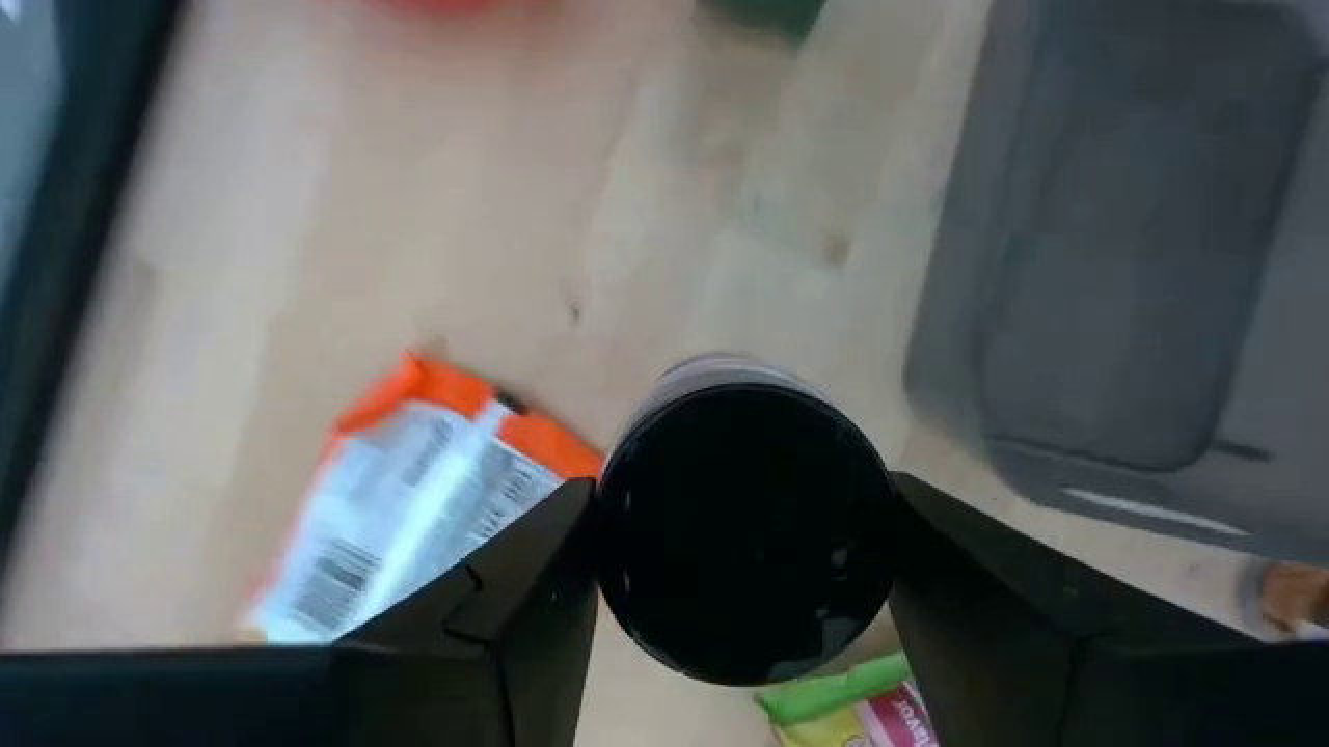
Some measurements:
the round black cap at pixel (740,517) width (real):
4.3 cm
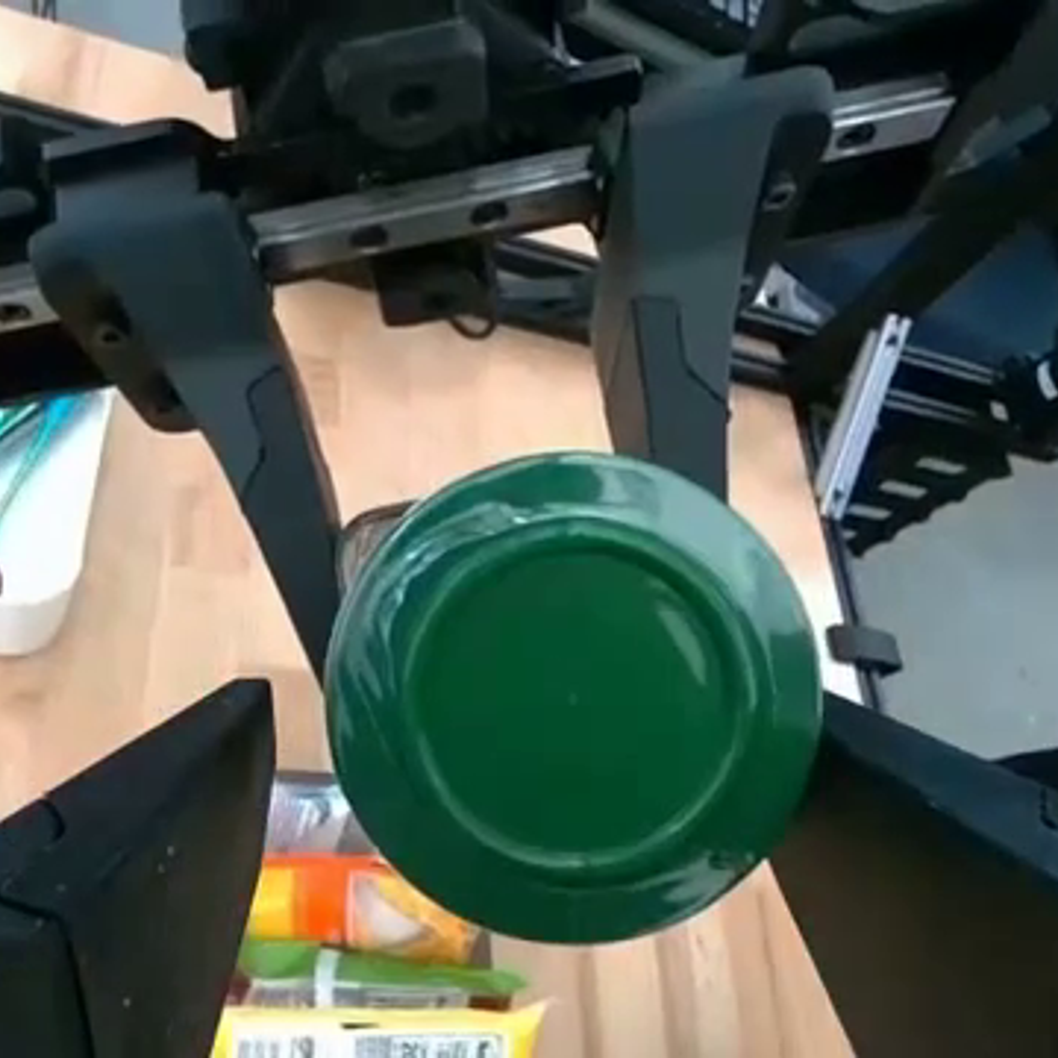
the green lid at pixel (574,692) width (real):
4.4 cm
